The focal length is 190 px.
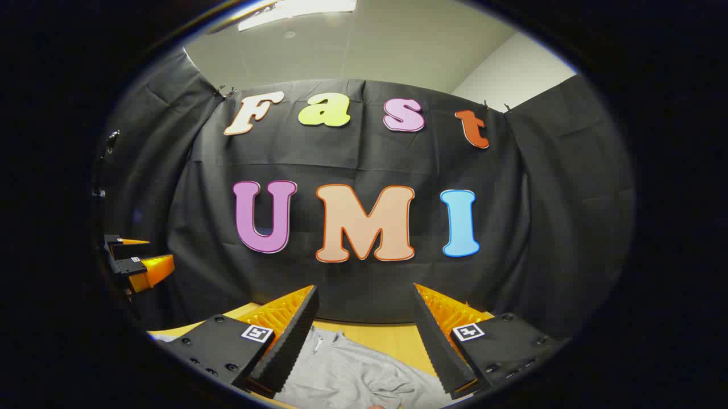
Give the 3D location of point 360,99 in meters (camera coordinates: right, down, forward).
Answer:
(-0.019, -0.685, 0.843)

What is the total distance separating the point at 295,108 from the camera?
0.724 meters

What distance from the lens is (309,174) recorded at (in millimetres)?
694

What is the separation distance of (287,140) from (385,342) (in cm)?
99.4

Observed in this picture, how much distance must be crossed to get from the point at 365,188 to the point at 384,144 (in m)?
0.270

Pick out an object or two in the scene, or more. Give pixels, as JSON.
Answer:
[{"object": "garment", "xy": [352, 375]}]

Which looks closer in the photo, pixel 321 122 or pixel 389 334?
pixel 389 334

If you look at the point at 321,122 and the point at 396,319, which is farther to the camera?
the point at 321,122

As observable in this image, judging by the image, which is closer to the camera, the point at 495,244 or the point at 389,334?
the point at 389,334

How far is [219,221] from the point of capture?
58.2cm

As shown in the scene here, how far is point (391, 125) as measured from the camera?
2.687 feet

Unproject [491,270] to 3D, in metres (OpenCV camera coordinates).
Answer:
(0.554, 0.305, 0.611)

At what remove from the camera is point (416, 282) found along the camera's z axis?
2.061 feet

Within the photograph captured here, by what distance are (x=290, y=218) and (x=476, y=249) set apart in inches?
30.24

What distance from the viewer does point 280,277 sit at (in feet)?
2.042

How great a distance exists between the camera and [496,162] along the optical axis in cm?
79.3

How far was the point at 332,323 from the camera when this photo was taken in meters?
0.613

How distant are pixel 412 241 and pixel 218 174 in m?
0.870
